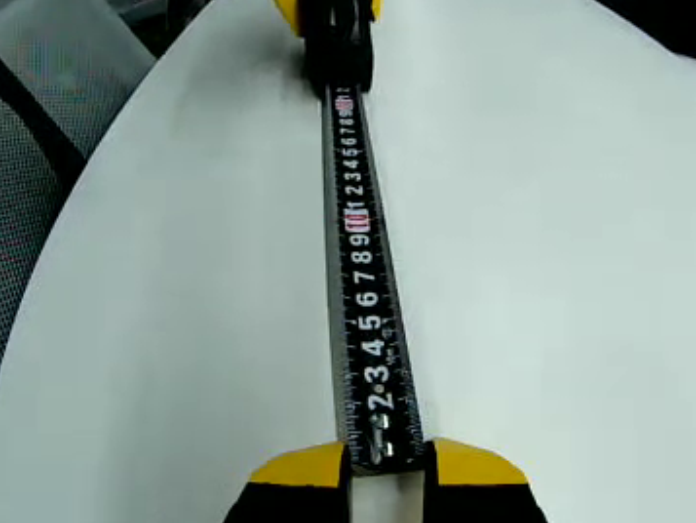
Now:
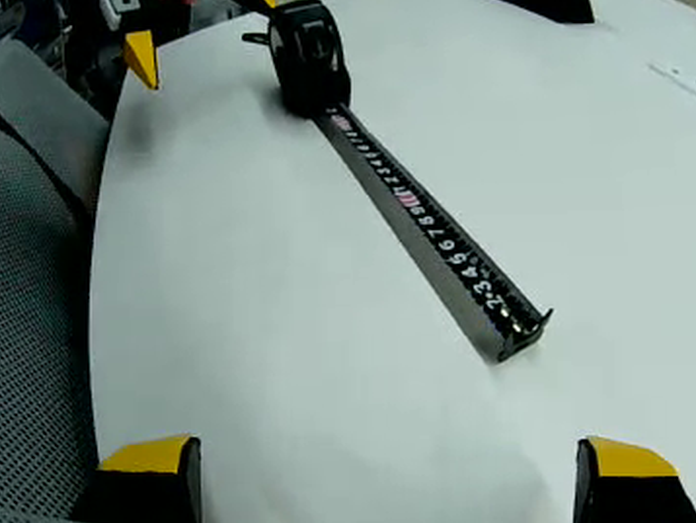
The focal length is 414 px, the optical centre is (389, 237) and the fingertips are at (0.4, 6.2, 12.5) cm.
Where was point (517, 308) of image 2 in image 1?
[401, 424]
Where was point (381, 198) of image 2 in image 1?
[330, 211]
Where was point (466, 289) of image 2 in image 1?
[354, 371]
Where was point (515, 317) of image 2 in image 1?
[395, 435]
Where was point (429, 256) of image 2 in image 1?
[337, 309]
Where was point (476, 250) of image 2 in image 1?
[396, 320]
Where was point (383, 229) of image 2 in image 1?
[320, 248]
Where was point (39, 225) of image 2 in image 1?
[29, 163]
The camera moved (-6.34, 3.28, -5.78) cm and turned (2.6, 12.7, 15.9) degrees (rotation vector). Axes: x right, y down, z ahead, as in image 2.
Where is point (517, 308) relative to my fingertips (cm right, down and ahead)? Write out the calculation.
Match in image 1: (401, 424)
Lens distortion: large, but it has little effect on this depth
Corrected for the turn = (401, 424) rotated by (-2.6, -12.7, -15.9) degrees = (364, 450)
Parallax in x = 364 − 517 = -153 px
Pixels from centre = 364 − 389 = -25 px
Depth = (focal length × move right − pixels from centre × move ahead) ÷ parallax = (414 × (-6.34) − (-25) × (-5.78)) ÷ (-153) = (-2624.76 − 144.5) ÷ (-153) = -2769.26 ÷ (-153) = 18.1 cm
Right of the camera ≈ 5.8 cm
Down from the camera ≈ 3.2 cm
Offset = (right, down, depth) − fingertips = (5.8, 3.2, 18.1) − (0.4, 6.2, 12.5) = (5.4, -3.0, 5.6) cm
Between the fingers? no
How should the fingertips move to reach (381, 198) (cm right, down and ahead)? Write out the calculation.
Match in image 1: (330, 211)
Lens distortion: small
Corrected for the turn = (330, 211) rotated by (-2.6, -12.7, -15.9) degrees = (230, 260)
Parallax in x = 230 − 381 = -151 px
Pixels from centre = 230 − 389 = -159 px
Depth = (focal length × move right − pixels from centre × move ahead) ÷ parallax = (414 × (-6.34) − (-159) × (-5.78)) ÷ (-151) = (-2624.76 − 919.02) ÷ (-151) = -3543.78 ÷ (-151) = 23.5 cm
Right of the camera = (x − centre x) × depth ÷ focal length = (381 − 389) × 23.5 ÷ 414 = -0.5 cm
Down from the camera = (y − centre y) × depth ÷ focal length = (198 − 237) × 23.5 ÷ 414 = -2.2 cm
Offset = (right, down, depth) − fingertips = (-0.5, -2.2, 23.5) − (0.4, 6.2, 12.5) = (-0.9, -8.4, 11.0) cm
Between the fingers? no
